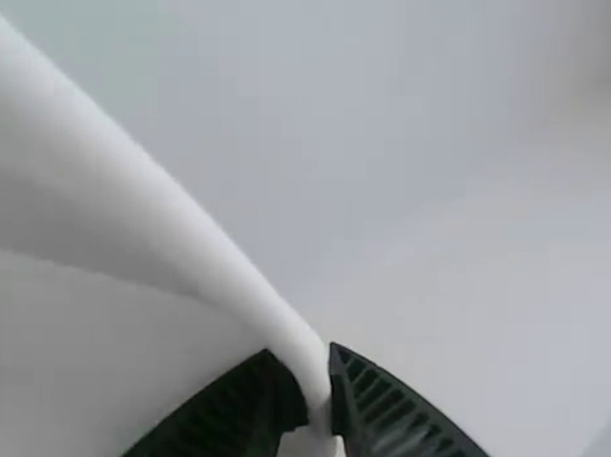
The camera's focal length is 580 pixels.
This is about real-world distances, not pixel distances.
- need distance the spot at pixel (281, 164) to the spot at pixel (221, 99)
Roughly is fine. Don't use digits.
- Seventy-seven millimetres
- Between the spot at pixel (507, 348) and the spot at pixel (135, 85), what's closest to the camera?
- The spot at pixel (135, 85)
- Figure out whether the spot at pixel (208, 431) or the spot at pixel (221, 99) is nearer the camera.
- The spot at pixel (208, 431)
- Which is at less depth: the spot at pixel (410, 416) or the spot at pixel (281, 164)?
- The spot at pixel (410, 416)
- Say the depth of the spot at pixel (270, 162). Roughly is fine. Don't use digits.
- Four hundred forty millimetres
